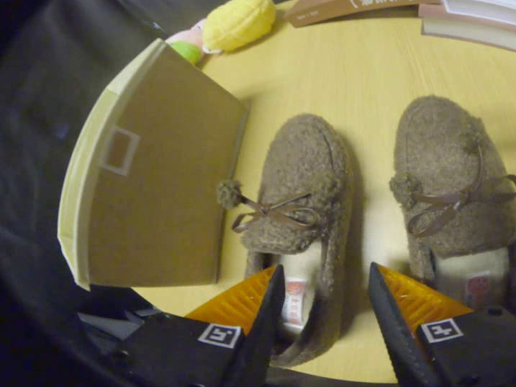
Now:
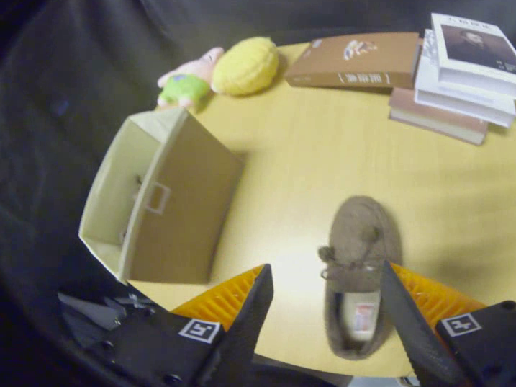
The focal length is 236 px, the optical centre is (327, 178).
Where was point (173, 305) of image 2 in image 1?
[185, 310]
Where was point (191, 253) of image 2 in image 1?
[186, 233]
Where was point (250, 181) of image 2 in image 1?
[261, 127]
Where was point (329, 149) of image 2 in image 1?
[359, 72]
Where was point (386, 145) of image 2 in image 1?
[429, 59]
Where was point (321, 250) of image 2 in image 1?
[396, 180]
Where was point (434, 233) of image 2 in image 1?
out of view
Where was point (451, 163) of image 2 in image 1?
[511, 74]
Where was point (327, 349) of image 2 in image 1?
hidden
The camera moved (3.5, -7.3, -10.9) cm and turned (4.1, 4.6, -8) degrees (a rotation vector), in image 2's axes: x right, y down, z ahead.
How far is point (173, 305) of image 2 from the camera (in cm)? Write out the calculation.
Same point in image 1: (185, 310)
Lens distortion: too large to triangulate
Estimated depth ≈ 30.7 cm
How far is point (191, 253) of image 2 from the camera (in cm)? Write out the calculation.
Same point in image 1: (186, 233)
Lens distortion: too large to triangulate
Estimated depth ≈ 30.5 cm
